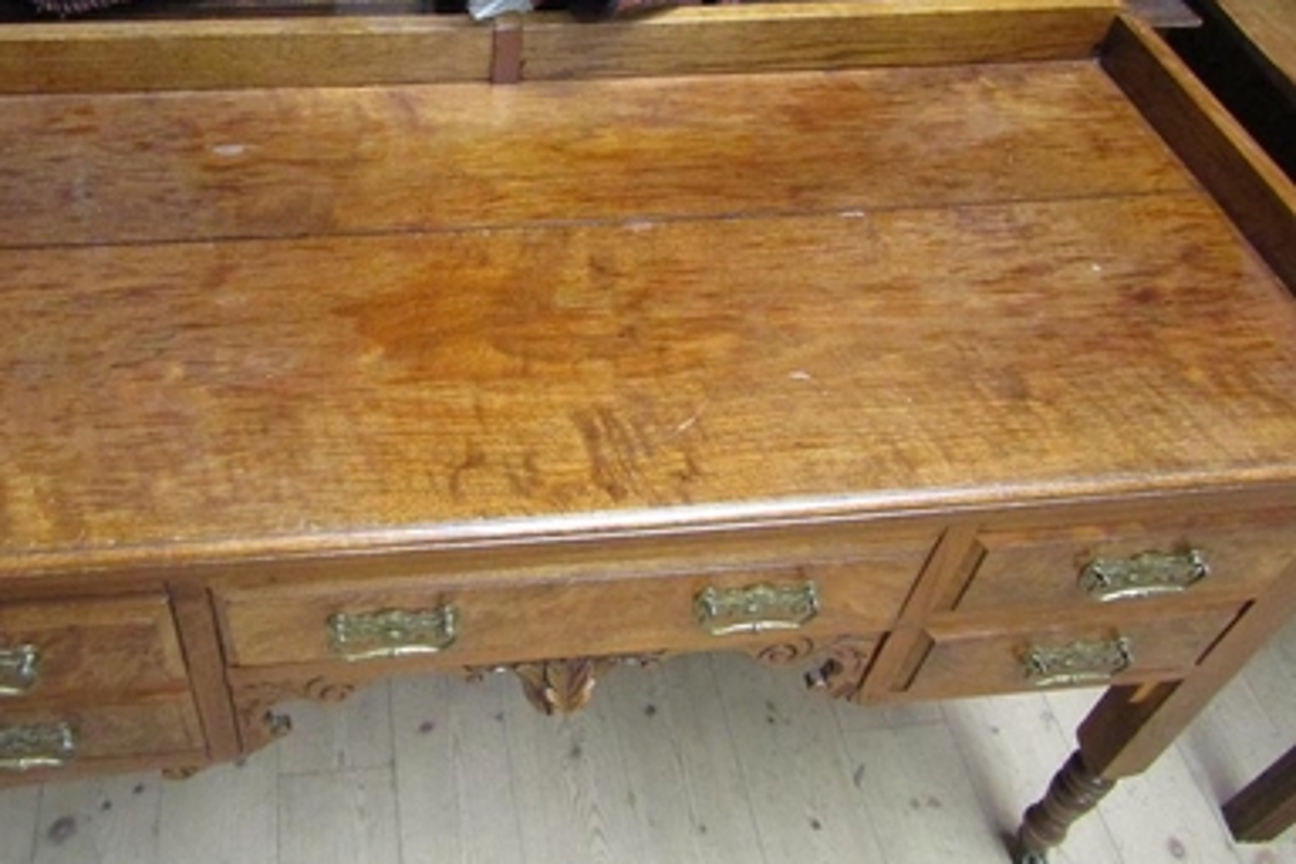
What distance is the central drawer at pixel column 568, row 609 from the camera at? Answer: 119.7 centimetres
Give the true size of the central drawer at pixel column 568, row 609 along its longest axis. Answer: 50.5 centimetres
